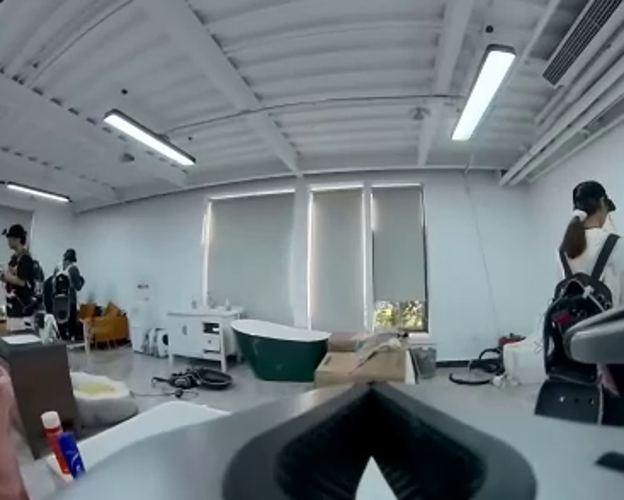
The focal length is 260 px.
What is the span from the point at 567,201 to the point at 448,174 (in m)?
1.662

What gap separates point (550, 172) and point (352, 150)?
104.71 inches

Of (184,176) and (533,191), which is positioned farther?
(184,176)

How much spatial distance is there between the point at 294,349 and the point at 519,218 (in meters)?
3.502

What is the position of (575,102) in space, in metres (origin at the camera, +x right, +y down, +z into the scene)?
(2.066, -1.274, 1.243)

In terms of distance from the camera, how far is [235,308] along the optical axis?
3882 mm

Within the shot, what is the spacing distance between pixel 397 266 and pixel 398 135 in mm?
1771

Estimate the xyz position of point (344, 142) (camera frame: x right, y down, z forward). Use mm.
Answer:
(379, -1390, 3143)

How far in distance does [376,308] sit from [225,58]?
334.7 cm

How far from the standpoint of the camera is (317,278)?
12.387ft

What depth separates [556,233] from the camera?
2261 mm

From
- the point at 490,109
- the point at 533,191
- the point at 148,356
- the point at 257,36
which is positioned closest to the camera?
the point at 257,36

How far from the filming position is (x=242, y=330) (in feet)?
10.201

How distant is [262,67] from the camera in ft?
6.355

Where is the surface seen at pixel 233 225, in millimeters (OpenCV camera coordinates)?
(-1285, -404, 4236)

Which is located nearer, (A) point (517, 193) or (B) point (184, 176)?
(A) point (517, 193)

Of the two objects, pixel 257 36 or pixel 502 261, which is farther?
pixel 502 261

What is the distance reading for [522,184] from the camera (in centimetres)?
288.5

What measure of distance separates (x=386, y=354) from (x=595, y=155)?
113.37 inches

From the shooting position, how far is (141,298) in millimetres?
4296

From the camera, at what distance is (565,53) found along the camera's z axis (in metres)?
0.966

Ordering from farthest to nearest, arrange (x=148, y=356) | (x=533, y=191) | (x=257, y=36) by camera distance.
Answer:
(x=148, y=356) → (x=533, y=191) → (x=257, y=36)

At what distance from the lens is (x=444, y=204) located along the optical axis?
3265 millimetres
